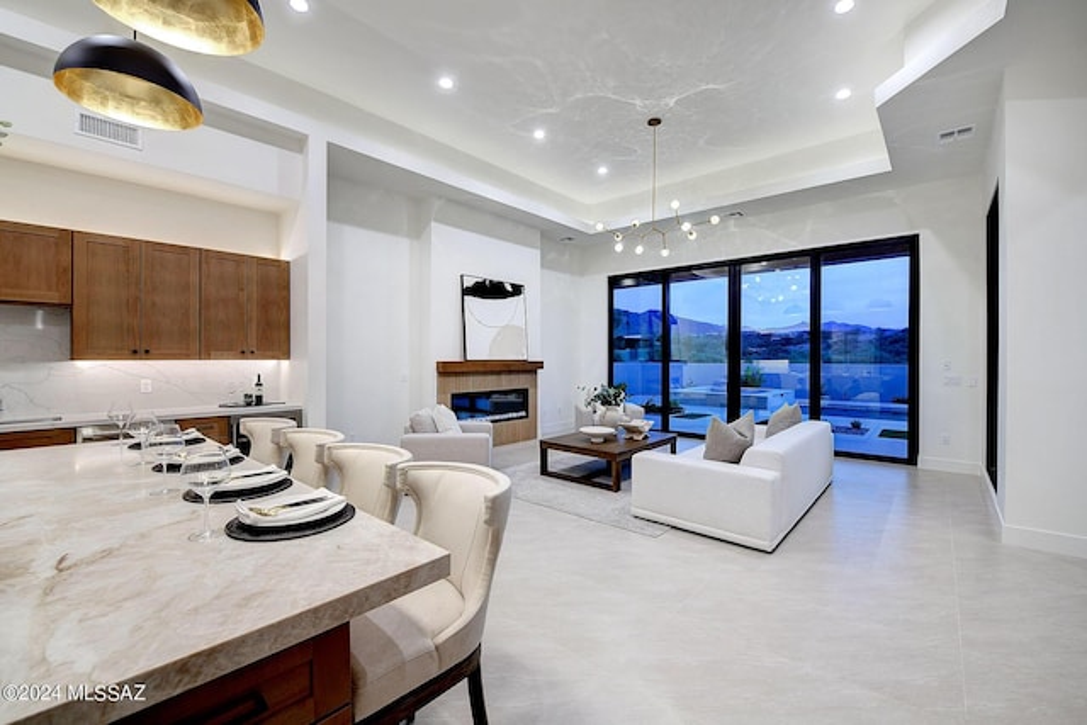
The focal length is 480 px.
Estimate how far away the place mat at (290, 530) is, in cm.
124.6
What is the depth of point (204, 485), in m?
1.366
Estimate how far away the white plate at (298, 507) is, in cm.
131.6
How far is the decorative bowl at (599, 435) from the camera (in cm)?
496.5
